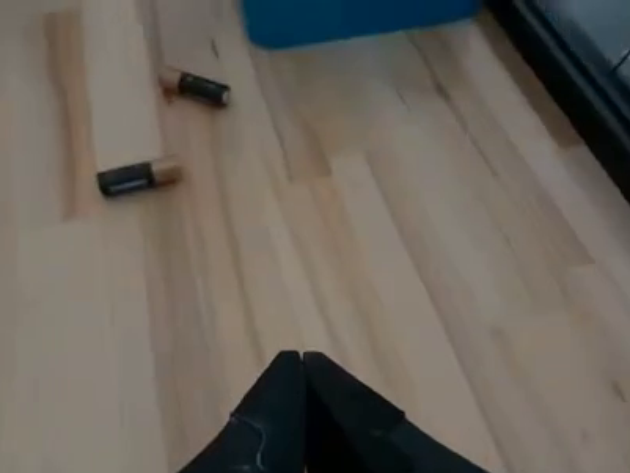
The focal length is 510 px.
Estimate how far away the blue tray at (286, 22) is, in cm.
36.5
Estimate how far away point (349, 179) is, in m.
0.301
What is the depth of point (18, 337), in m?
0.262
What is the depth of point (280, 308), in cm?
26.4
